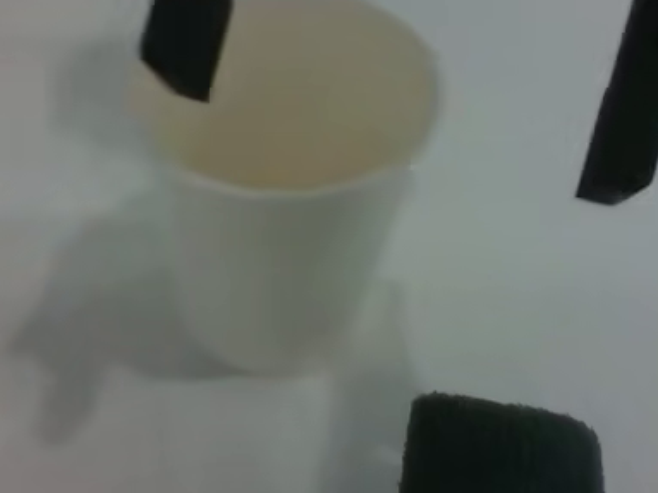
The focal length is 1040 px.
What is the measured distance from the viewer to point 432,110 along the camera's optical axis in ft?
0.742

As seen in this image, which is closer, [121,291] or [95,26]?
[121,291]

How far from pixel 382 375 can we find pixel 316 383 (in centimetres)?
1.8

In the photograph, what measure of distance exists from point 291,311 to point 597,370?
0.291 ft

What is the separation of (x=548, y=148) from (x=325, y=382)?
116 millimetres

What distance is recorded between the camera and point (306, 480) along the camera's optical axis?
25.4 centimetres

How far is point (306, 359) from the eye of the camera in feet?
0.905

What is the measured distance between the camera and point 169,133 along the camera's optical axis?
0.226 meters

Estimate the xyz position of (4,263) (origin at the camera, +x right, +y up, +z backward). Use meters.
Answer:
(-0.091, -0.005, -0.291)

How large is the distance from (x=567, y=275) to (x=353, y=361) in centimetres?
7.0

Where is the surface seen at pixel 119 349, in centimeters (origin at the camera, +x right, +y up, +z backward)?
(-5.5, -2.7, -27.5)

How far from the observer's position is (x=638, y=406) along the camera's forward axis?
274 millimetres

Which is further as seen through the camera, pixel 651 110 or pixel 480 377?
pixel 480 377

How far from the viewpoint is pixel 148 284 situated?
0.290 meters

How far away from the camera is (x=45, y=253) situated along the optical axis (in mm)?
295

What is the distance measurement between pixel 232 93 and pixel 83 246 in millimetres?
79

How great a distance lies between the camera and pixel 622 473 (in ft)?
0.857

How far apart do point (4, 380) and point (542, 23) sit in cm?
22.4

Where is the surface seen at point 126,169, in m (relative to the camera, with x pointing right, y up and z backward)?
(-0.062, 0.024, -0.318)

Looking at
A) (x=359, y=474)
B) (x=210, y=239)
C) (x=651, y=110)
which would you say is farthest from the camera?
(x=359, y=474)

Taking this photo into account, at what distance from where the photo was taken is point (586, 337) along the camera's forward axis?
11.32 inches

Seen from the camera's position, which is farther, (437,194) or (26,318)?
(437,194)

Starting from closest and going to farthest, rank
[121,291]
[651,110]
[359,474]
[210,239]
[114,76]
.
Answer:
[651,110]
[210,239]
[359,474]
[121,291]
[114,76]
